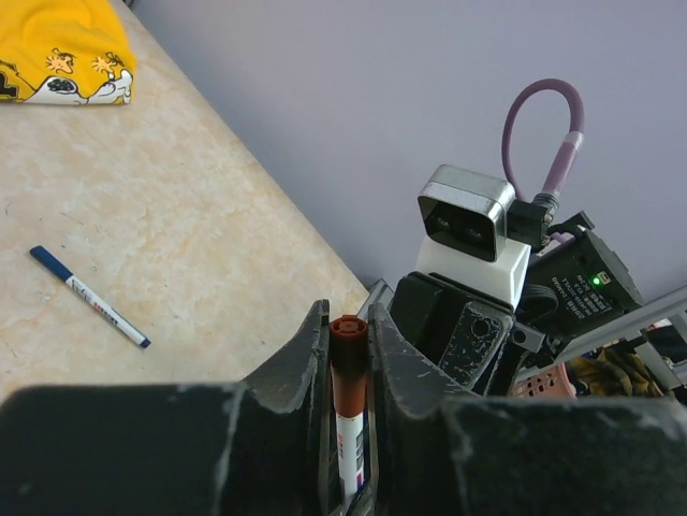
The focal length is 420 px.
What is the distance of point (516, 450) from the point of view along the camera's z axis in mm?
31

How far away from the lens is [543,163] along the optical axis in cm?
65.4

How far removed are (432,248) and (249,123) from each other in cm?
66.3

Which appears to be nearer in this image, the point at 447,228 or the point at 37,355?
the point at 447,228

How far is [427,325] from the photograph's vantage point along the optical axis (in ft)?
0.701

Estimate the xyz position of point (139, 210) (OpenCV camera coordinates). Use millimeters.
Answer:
(-261, -60, 519)

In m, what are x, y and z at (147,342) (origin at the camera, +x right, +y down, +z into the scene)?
(-0.205, 0.085, 0.425)

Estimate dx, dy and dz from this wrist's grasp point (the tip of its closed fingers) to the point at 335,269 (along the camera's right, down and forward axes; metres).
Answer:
(-0.026, 0.000, 0.608)

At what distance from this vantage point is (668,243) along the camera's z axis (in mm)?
636

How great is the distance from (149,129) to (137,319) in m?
0.313

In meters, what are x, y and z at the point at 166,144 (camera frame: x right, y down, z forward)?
(-0.271, -0.169, 0.620)

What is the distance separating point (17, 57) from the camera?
0.461 m

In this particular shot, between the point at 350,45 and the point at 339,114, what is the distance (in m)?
0.111

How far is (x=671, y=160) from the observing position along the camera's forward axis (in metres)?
0.594

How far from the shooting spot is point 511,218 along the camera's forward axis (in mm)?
198

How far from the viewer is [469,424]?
0.110 ft

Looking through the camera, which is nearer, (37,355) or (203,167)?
(37,355)

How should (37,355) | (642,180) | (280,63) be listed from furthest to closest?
(280,63) > (642,180) > (37,355)

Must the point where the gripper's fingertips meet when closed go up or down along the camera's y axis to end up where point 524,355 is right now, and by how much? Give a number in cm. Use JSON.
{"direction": "down", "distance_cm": 3.0}

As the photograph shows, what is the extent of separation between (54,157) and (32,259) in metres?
0.143

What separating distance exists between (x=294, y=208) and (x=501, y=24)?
0.440 m

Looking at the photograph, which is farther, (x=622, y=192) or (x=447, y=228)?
(x=622, y=192)

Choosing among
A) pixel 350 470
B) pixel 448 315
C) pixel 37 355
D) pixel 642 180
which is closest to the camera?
pixel 350 470

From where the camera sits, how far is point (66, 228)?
438mm

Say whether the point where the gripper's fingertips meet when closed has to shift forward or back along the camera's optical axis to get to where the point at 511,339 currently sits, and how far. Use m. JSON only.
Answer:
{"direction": "forward", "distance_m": 0.058}

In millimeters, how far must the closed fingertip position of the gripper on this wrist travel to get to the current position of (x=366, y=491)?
85
